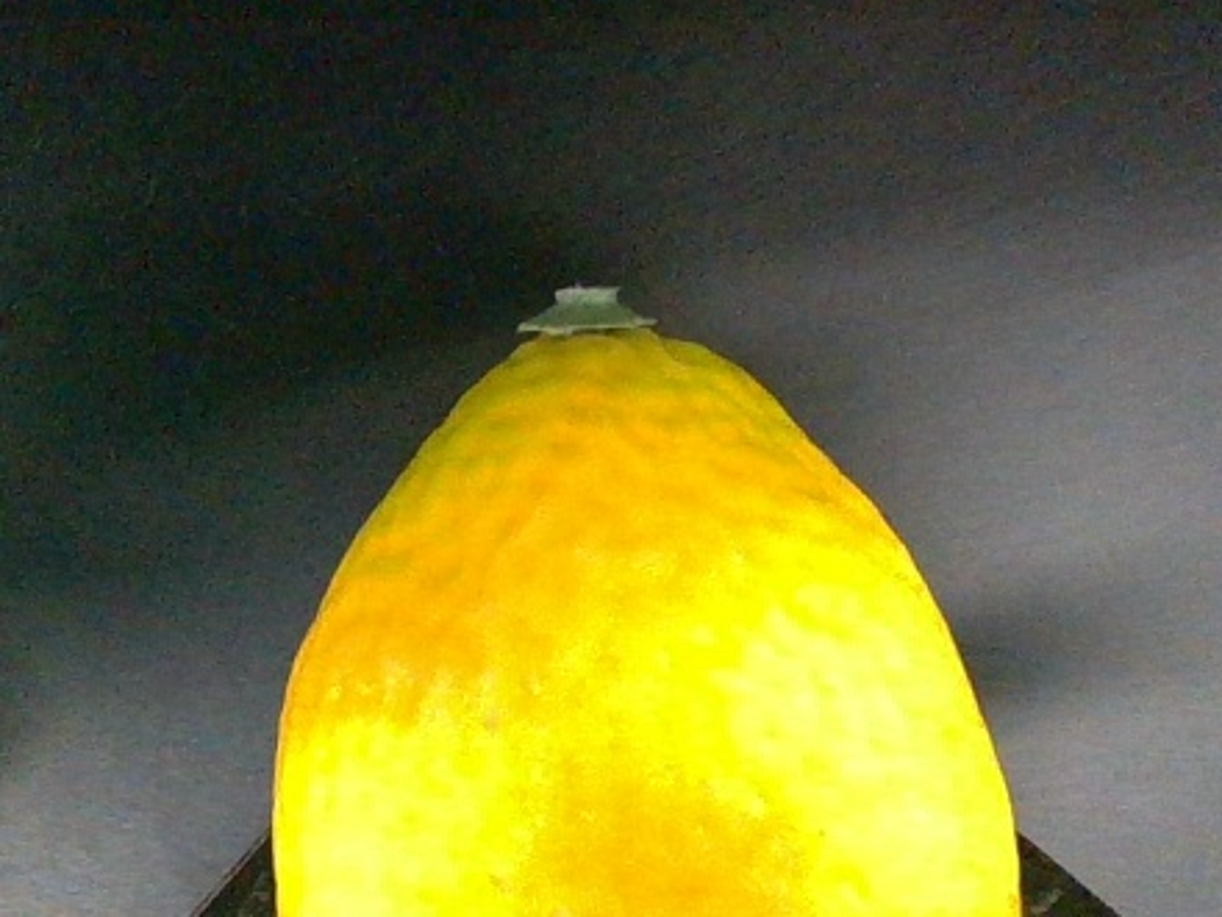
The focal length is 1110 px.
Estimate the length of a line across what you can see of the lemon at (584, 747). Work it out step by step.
True size ~ 4.7 cm
Endpoints: (279, 747), (992, 747)
Size in pixels = 992 - 279 = 713 px
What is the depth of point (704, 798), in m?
0.063
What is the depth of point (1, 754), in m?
0.144
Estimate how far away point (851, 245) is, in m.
0.135
